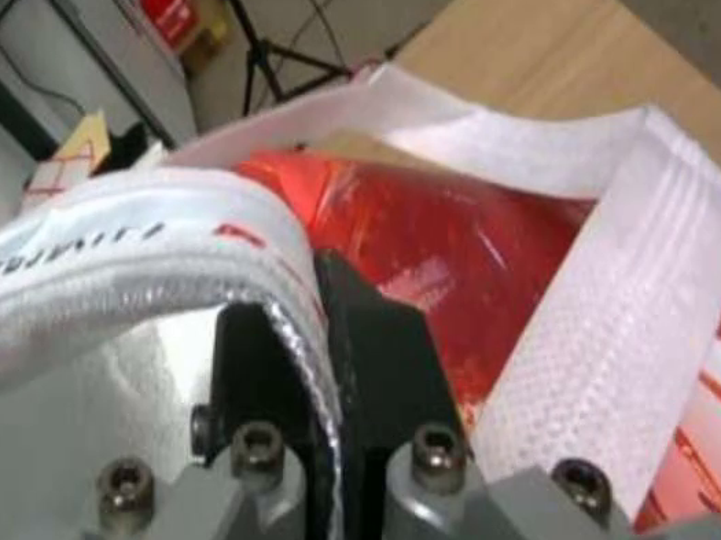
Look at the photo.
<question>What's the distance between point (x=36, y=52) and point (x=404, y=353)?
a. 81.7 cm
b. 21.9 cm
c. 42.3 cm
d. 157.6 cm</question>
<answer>d</answer>
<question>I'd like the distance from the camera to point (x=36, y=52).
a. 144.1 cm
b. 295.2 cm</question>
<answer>a</answer>
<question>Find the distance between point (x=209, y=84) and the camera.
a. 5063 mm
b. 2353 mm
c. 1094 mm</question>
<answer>b</answer>
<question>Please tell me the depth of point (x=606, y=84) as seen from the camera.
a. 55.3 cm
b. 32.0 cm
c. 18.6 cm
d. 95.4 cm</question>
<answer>a</answer>
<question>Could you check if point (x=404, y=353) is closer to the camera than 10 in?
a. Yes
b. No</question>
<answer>a</answer>
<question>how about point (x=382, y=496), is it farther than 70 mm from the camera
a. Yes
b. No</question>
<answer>a</answer>
